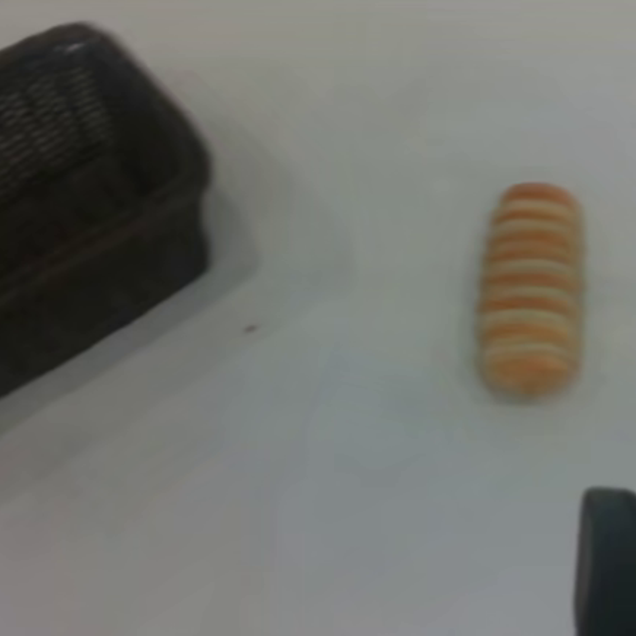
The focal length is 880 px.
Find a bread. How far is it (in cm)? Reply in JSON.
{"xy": [531, 288], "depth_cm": 51.9}
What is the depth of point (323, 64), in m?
0.70
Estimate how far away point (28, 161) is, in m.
0.61
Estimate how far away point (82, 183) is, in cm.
62.8
